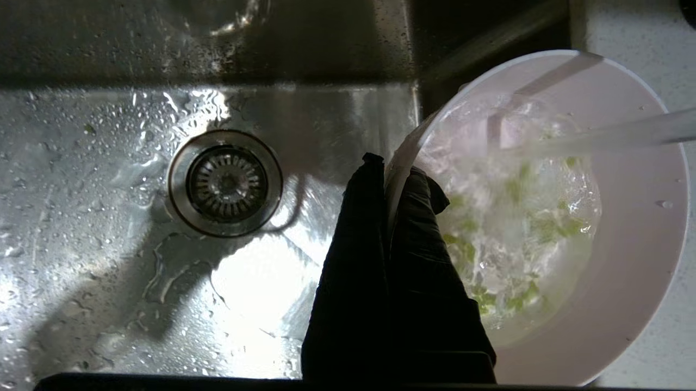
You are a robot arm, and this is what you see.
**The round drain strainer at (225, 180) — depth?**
About 37.7 cm

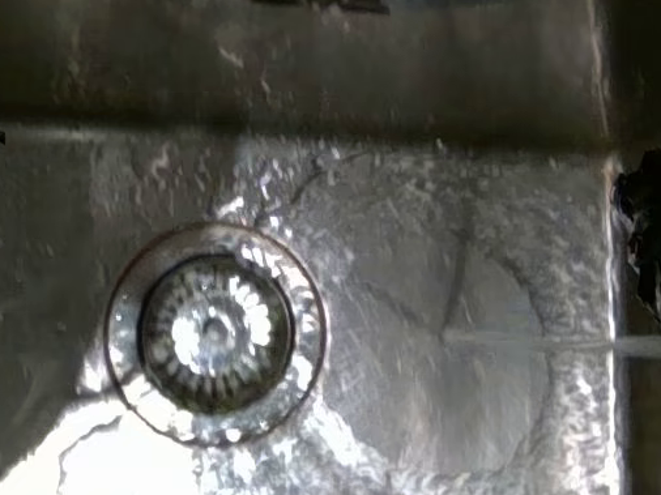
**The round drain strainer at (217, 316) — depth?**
About 44.0 cm

